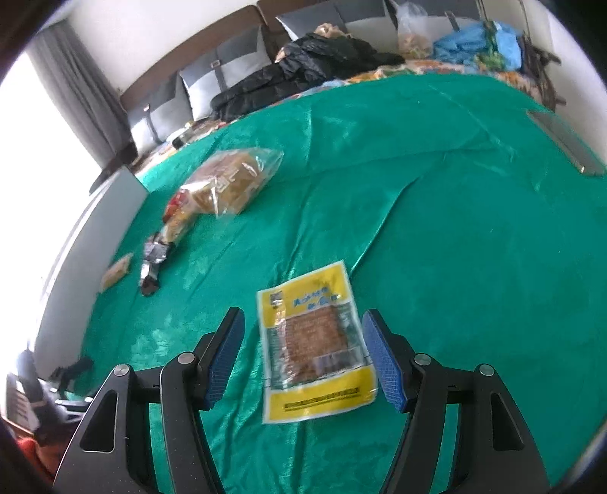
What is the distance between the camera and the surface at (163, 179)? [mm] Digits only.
495
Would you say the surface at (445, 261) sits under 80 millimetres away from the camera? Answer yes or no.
No
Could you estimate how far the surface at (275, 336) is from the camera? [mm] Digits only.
156
